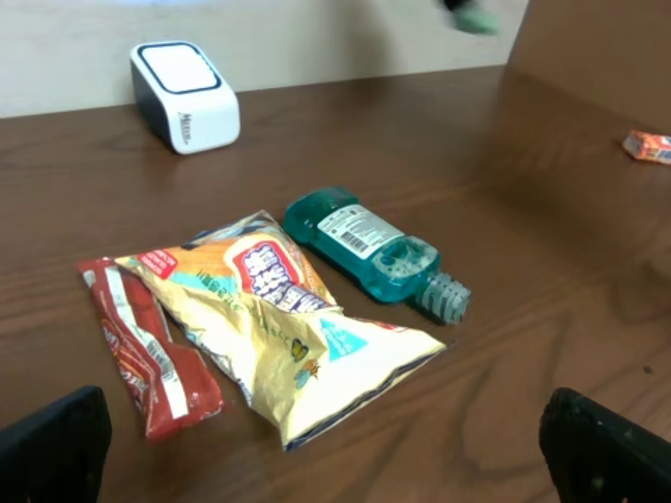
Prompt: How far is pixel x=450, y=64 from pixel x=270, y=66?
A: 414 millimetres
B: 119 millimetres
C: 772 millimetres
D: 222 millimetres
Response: A

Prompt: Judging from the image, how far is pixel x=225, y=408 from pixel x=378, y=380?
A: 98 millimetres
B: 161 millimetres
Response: A

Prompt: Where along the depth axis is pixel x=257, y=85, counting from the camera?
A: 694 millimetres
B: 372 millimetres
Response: A

